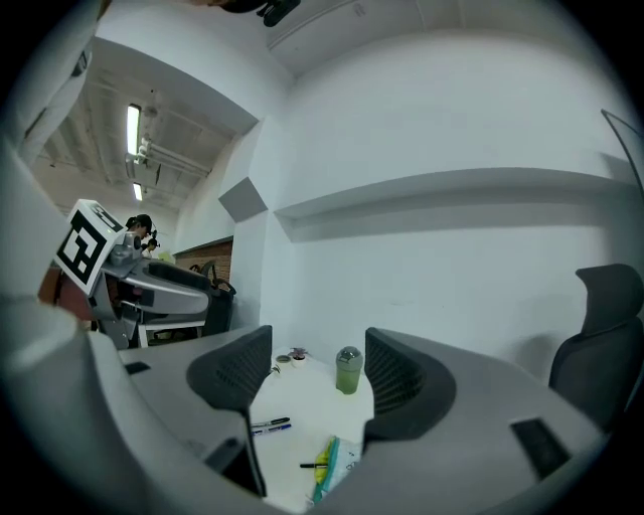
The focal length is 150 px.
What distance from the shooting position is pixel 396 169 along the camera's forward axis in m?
0.452

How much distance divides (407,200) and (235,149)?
3.822 feet

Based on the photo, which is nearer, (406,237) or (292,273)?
(406,237)

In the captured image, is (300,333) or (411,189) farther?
(300,333)

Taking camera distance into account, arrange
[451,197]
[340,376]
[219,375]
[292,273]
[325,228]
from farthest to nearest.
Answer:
[292,273], [325,228], [451,197], [340,376], [219,375]

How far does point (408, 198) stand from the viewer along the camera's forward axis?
56.3 centimetres

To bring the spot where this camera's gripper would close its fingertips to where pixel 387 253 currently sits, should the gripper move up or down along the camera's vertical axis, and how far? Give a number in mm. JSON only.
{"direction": "up", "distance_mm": 53}

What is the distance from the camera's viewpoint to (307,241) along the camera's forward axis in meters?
0.834

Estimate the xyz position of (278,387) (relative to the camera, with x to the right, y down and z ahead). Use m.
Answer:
(-0.146, 0.447, 0.400)

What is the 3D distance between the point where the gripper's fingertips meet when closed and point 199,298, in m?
0.152

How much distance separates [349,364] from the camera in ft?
1.280

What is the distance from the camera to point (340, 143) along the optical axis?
60.0cm

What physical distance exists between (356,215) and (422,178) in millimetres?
323

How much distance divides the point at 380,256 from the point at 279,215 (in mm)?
587

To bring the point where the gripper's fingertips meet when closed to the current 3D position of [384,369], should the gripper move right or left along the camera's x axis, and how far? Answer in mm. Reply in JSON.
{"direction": "right", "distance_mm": 39}

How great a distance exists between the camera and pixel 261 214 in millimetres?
811

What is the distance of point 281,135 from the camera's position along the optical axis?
0.846 metres

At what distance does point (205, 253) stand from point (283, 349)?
1938 millimetres

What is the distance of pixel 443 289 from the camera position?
1.511 ft

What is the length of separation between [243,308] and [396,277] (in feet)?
2.706

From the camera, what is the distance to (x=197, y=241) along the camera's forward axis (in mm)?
1785

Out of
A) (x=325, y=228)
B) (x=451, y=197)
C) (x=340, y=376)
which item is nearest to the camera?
(x=340, y=376)

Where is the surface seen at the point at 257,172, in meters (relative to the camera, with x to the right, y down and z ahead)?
(-0.342, -0.430, 0.710)

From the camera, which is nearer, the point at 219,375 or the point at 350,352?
the point at 219,375

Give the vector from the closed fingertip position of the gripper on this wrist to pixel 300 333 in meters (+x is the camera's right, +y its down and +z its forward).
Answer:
(-0.113, 0.390, 0.678)

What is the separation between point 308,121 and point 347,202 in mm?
631

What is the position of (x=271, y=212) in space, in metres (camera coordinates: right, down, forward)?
(-0.277, -0.225, 0.791)
